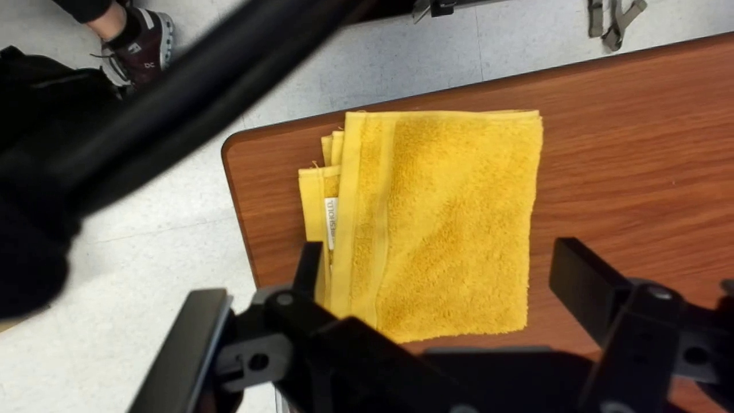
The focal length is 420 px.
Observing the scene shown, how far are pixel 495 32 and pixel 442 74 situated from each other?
15.1 centimetres

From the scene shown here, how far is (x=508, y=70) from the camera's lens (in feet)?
3.229

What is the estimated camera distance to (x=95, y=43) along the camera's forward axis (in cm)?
98.4

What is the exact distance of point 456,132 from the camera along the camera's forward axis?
28.7cm

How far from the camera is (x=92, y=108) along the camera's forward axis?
0.878 meters

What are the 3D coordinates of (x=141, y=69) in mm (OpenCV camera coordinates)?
(-525, -321, 971)

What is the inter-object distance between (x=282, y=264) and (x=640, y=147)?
29.2 cm

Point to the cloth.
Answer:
[459,218]

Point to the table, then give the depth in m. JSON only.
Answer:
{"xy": [631, 172], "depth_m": 0.331}

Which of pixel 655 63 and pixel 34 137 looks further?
pixel 34 137

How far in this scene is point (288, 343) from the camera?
4.20 inches

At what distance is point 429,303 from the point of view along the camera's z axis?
1.025 ft

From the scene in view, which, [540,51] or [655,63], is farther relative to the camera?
[540,51]

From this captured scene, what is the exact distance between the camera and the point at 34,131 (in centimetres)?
75.0

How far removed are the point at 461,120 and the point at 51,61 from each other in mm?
1034

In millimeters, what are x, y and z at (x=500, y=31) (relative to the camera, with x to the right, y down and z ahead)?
(300, -405, 961)

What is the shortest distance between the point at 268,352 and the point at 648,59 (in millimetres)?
342

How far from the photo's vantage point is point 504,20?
3.139 feet
